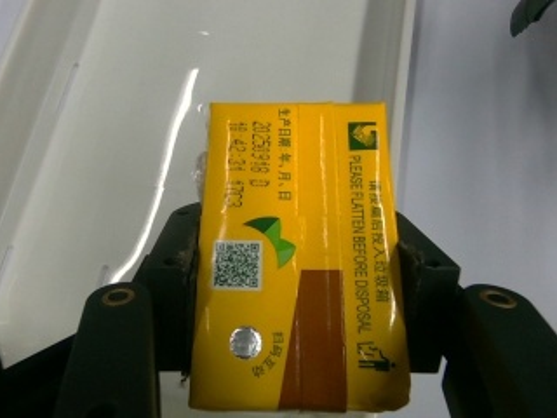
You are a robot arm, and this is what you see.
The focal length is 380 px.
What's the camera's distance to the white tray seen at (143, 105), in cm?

21.9

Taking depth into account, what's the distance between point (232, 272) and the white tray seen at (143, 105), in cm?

17.5

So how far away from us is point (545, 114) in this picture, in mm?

228

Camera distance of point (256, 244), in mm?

79

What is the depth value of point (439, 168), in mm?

217

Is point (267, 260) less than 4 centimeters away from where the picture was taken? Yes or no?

No.

